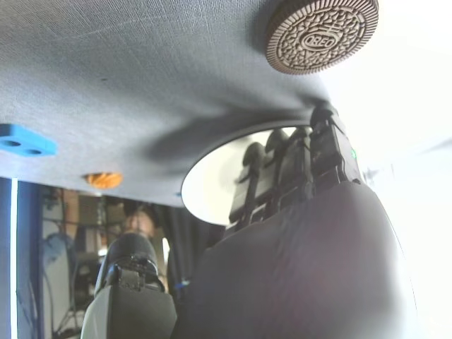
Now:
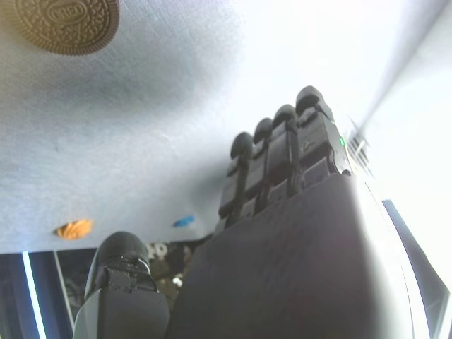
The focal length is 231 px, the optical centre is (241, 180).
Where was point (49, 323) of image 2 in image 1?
[22, 249]
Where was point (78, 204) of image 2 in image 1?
[127, 164]
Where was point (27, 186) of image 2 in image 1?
[103, 139]
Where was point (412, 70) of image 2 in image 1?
out of view
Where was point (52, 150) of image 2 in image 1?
[157, 122]
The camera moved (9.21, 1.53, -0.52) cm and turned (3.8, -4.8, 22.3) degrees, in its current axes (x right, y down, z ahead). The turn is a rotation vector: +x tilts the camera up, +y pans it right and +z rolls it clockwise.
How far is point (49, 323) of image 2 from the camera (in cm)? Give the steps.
Match in image 1: (22, 249)
Lens distortion: too large to triangulate
Estimated depth ~ 47.2 cm
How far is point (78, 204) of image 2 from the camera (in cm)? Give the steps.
Match in image 1: (127, 164)
Lens distortion: small
Corrected for the turn = (127, 164) rotated by (-3.8, 4.8, -22.3) degrees = (155, 219)
Shift in x = 155 - 78 = 77 px
Pixels from centre = 155 - 241 = -86 px
Depth = (focal length * move right - pixels from centre * move ahead) / shift = (231 * 9.21 - (-86) * (-0.52)) / 77 = (2127.51 - 44.72) / 77 = 2082.79 / 77 = 27.0 cm
